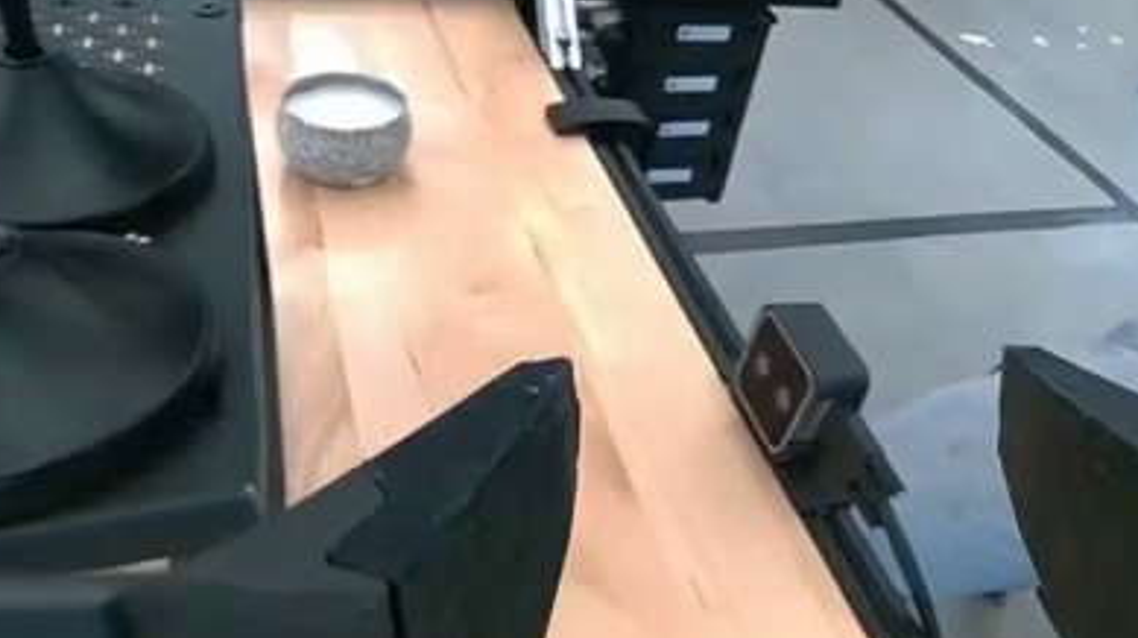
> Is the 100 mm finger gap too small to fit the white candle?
No.
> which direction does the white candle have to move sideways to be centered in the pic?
right
